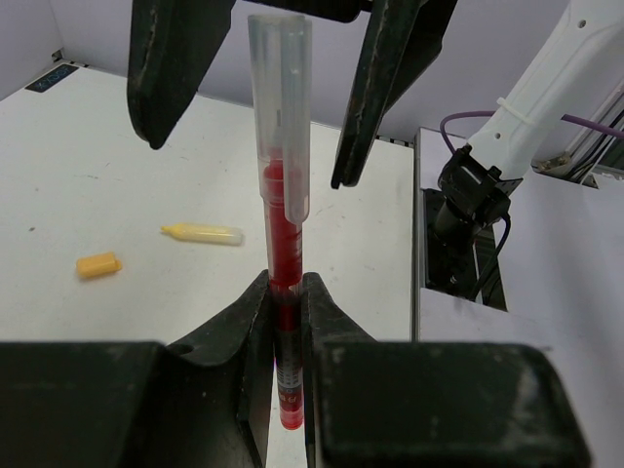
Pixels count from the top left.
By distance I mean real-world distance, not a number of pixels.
The direct distance between the spot at pixel column 462, row 102 and the spot at pixel column 604, row 41 works out to 37 centimetres.
The distance between the lens and the spot at pixel column 464, row 263 is 54 centimetres.
The spot at pixel column 411, row 181 and the spot at pixel column 270, row 21 are 61 centimetres apart.
The estimated depth of the spot at pixel column 604, row 41 from the camera is 34 centimetres.
Between the spot at pixel column 462, row 102 and the spot at pixel column 253, row 259, the one more in the foreground is the spot at pixel column 253, row 259.
The photo places the spot at pixel column 270, row 21 at a depth of 7 centimetres.
